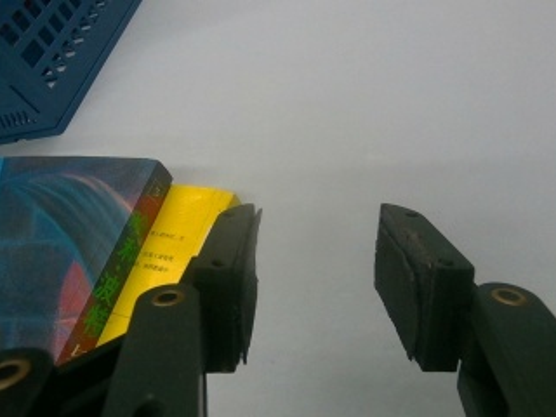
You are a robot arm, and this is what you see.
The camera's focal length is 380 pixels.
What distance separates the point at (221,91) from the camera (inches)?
About 10.4 in.

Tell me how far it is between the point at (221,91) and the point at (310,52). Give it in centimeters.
About 6.7 cm.

